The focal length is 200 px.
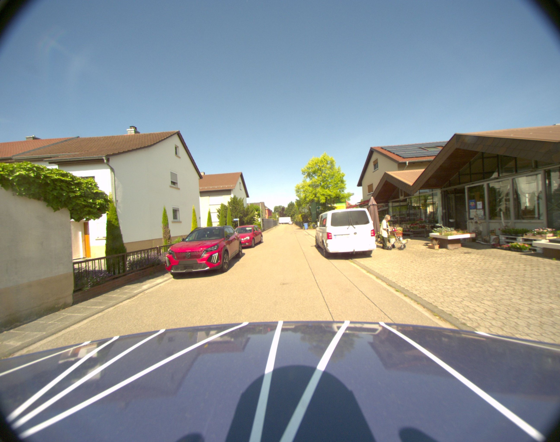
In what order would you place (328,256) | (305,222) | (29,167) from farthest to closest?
(305,222) → (29,167) → (328,256)

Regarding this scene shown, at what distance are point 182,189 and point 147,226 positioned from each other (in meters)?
5.19

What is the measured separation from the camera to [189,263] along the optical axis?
5625 mm

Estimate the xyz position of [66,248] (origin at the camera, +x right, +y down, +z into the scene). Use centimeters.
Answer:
(-445, 53, 408)

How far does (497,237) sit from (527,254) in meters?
2.09

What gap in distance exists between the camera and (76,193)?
4.10 metres

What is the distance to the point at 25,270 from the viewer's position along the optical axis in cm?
346

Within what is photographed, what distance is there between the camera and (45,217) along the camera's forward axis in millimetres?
3787

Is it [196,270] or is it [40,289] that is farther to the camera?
[196,270]

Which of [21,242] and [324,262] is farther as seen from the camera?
[324,262]

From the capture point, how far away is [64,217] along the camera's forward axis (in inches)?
159

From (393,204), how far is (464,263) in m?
11.2

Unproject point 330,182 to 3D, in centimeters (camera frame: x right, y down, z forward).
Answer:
(752, -621, 2995)

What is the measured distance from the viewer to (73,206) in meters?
4.02

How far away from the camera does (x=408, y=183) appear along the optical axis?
12.0 m

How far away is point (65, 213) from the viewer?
398cm

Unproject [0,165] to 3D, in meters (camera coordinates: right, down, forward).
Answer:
(-17.92, -3.69, 12.54)

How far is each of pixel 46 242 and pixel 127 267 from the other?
95.3 inches

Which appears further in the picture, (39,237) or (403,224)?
(403,224)

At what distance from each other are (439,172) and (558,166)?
470 cm

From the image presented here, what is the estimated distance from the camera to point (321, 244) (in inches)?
334

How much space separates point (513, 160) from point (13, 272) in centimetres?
1212

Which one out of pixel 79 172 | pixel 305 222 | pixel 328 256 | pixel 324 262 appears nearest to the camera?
pixel 328 256
